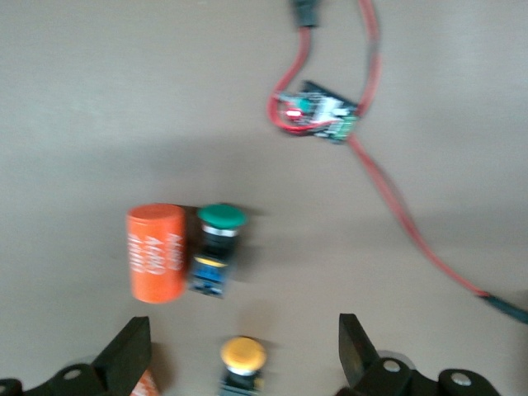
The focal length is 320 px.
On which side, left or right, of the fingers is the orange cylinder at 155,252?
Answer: Left
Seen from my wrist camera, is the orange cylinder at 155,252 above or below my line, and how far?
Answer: 0.9 cm up
